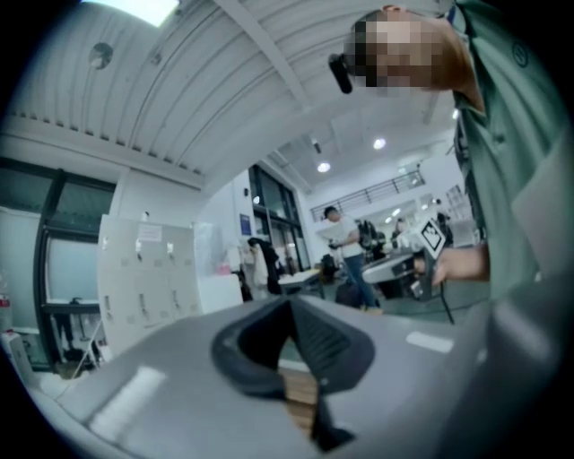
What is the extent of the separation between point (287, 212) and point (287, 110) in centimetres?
445.1

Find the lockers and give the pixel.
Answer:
(143, 277)

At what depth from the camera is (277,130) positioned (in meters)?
1.32

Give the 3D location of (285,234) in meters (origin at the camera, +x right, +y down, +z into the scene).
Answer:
(-0.103, 0.170, 4.808)

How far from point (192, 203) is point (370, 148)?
7.46 meters

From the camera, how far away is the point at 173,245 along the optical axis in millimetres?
1068

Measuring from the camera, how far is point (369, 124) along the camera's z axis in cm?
414.7

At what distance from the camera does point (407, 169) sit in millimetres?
5122

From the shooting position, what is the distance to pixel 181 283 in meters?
1.02

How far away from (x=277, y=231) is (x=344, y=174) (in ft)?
16.43

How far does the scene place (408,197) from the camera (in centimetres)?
504.5

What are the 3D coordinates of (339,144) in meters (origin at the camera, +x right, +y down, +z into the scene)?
(2.221, -3.716, 5.132)

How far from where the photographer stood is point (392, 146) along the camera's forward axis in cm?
526.0

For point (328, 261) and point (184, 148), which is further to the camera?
point (328, 261)

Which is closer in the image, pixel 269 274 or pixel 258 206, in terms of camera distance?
pixel 269 274

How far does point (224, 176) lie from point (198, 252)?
112.5 centimetres

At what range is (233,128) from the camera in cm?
134.3

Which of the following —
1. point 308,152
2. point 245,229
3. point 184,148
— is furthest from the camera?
point 308,152
